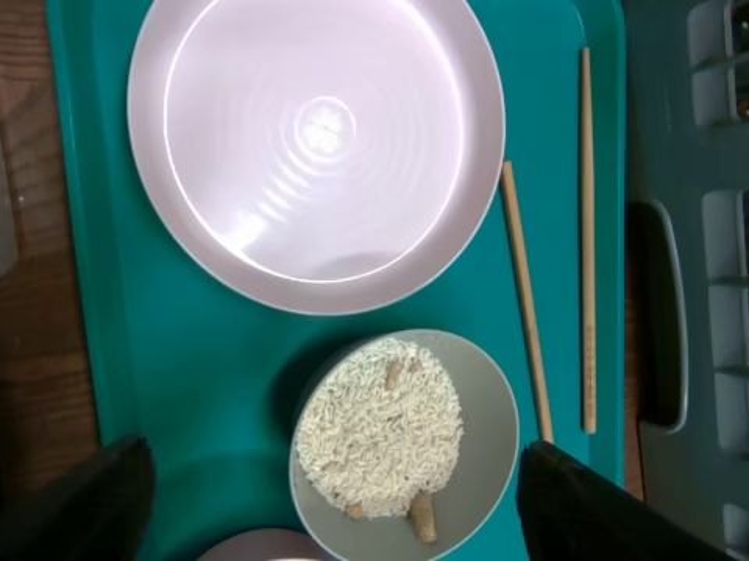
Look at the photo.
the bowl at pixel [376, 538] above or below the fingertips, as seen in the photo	below
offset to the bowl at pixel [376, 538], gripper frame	0.8 inches to the right; 6.3 inches down; 4.1 inches forward
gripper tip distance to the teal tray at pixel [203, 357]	6.9 inches
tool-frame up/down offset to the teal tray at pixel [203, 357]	2.9 inches down
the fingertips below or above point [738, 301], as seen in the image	below
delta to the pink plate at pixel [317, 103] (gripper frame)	0.4 inches to the left; 1.6 inches up; 7.7 inches forward
